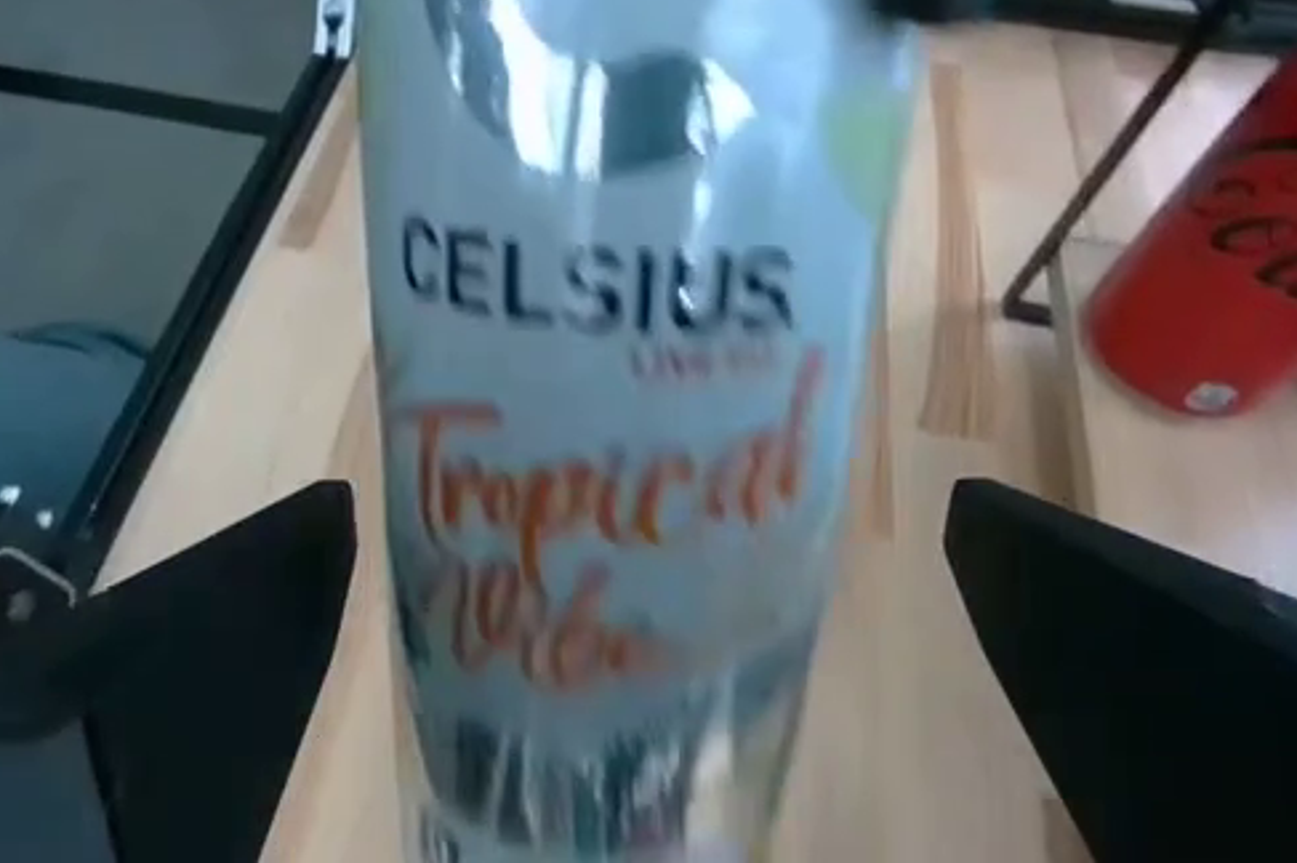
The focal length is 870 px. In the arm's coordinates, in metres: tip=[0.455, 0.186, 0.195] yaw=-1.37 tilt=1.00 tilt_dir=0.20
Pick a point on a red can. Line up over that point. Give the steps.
Red can: at (1290, 241)
Where the gripper would land: (673, 523)
Offset right in the picture ≈ 0.179 m
Offset up in the picture ≈ 0.117 m
Picture right, in the arm's axes = (cos(yaw), sin(yaw)) = (cos(-1.37), sin(-1.37)) = (0.199, -0.980)
Picture up, in the arm's axes = (-sin(yaw), cos(yaw)) = (0.980, 0.199)
Move = offset right × picture right + offset up × picture up = 0.179 × (0.199, -0.980) + 0.117 × (0.980, 0.199) = (0.150, -0.152) m
Goal = tip + move = (0.455, 0.186) + (0.150, -0.152) = (0.605, 0.034) m
Distance to move = √(0.150² + (-0.152)²) = 0.214 m
Lined up already (within 0.02 m)? 0.214 ≥ 0.02, so no
